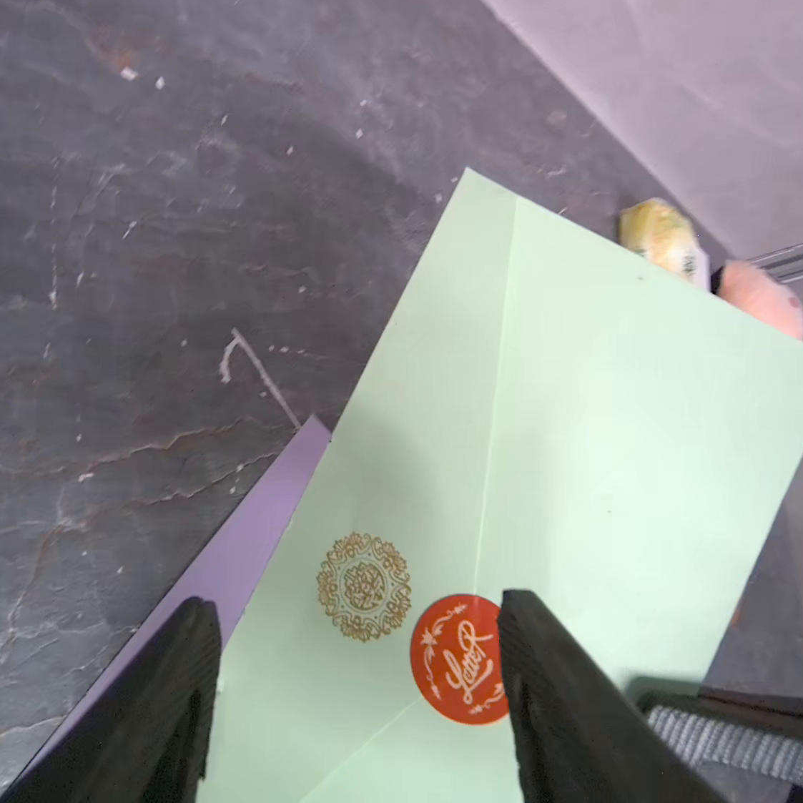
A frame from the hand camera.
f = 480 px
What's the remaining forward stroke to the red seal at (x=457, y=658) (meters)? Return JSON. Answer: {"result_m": 0.013}
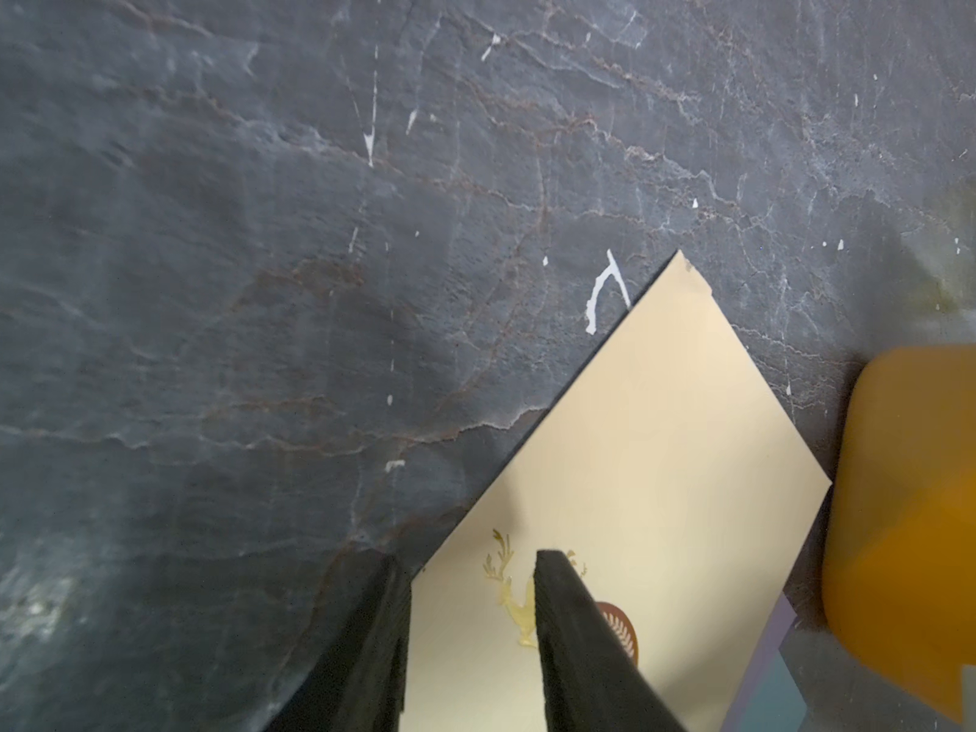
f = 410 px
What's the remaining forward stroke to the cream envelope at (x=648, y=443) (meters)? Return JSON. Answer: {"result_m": 0.045}
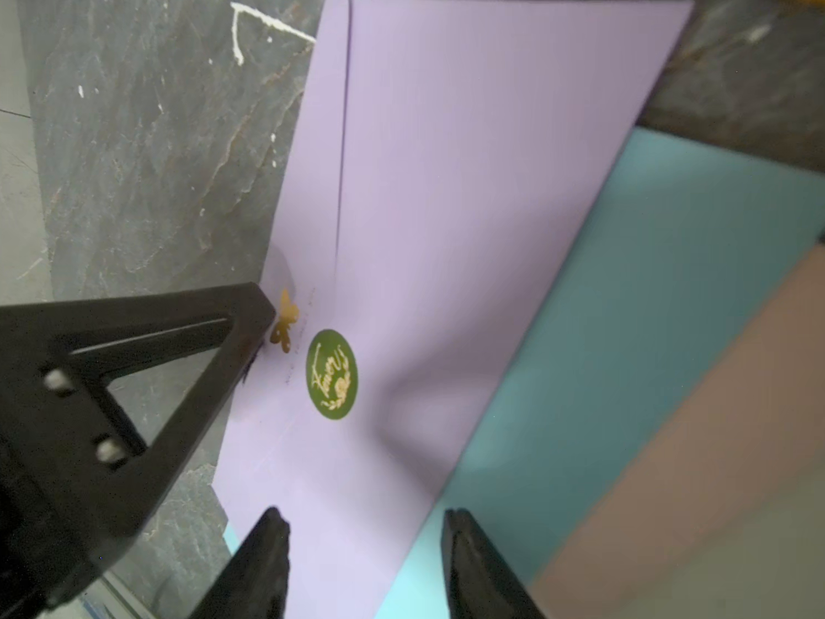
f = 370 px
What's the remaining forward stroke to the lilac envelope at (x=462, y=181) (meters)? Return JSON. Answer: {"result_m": 0.045}
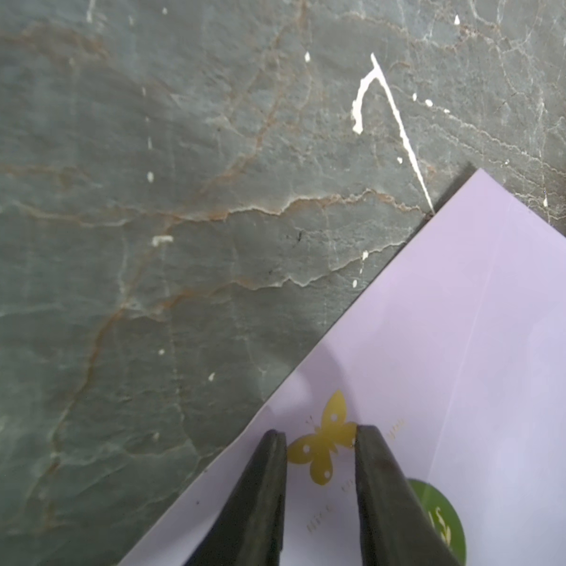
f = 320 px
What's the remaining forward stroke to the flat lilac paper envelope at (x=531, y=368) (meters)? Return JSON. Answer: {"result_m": 0.041}
